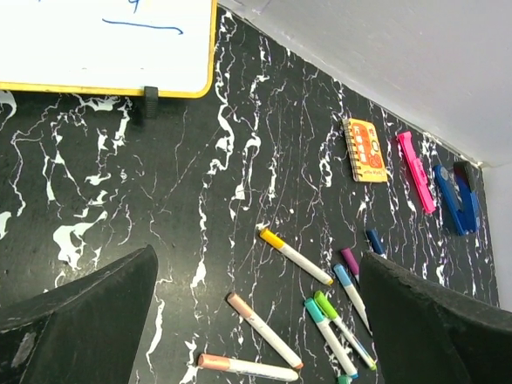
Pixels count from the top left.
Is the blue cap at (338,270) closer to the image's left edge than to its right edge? no
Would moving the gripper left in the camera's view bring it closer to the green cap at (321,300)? no
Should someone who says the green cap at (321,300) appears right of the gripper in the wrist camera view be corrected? no
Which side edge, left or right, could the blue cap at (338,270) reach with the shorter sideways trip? right
